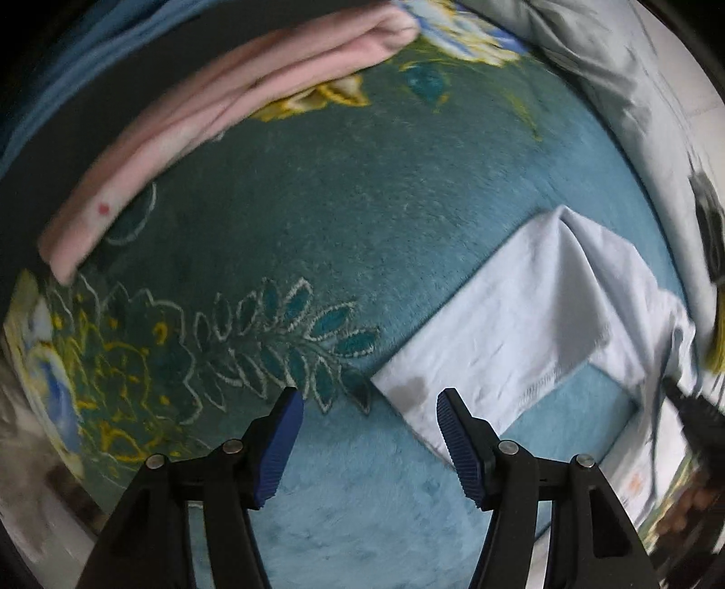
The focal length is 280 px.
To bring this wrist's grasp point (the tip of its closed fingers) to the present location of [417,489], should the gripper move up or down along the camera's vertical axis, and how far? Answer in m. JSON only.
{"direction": "down", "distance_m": 0.066}

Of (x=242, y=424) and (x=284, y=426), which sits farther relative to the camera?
(x=242, y=424)

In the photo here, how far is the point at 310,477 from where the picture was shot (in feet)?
0.431

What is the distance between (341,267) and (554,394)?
0.158 m

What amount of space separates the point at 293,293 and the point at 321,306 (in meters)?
0.016

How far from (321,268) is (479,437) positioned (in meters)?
0.101

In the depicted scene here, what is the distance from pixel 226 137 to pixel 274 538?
253 millimetres

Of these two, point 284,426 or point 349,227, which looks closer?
point 284,426

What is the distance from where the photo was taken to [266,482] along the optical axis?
0.223 ft

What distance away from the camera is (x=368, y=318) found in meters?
0.136

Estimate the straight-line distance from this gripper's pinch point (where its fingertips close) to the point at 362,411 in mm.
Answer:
15

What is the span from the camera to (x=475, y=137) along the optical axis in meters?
0.140

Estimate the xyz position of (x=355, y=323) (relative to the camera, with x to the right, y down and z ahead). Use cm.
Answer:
(-0.5, 0.4, 13.6)

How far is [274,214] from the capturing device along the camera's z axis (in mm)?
131

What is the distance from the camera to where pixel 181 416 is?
13.4 cm

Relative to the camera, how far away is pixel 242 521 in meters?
0.046

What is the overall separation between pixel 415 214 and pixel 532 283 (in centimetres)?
8.1

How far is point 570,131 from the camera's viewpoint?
0.150m

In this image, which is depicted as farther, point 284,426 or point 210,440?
point 210,440

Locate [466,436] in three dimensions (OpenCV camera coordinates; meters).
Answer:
(0.033, 0.039, 0.080)

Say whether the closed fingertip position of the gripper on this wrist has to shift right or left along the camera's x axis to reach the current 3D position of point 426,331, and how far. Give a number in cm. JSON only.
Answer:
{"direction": "right", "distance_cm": 3.1}

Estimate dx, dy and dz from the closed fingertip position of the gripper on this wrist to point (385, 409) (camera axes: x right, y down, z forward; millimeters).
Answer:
(11, 13, 7)

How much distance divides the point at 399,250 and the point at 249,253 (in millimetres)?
76

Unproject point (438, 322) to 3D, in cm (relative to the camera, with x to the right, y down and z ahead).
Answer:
(3.8, 0.3, 13.8)

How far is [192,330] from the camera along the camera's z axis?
0.135 m
